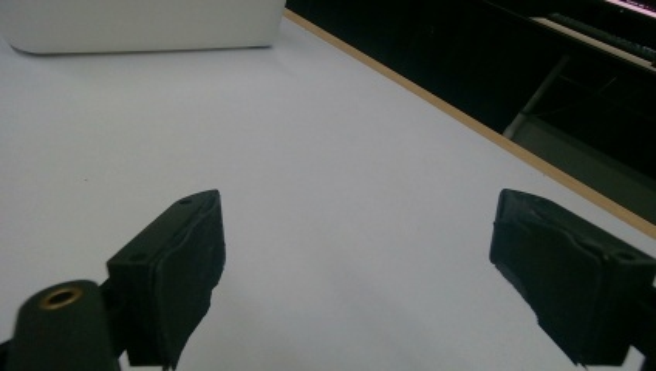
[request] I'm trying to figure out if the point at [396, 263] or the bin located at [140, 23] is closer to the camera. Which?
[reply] Pretty sure it's the point at [396, 263].
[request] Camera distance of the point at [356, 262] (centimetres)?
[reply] It's roughly 21 centimetres from the lens.
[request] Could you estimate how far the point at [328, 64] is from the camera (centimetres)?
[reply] Looks like 45 centimetres.
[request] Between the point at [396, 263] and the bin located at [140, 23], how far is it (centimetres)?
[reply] 30 centimetres
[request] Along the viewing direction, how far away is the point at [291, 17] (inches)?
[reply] Depth: 23 inches.
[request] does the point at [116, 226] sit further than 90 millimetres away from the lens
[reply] Yes.
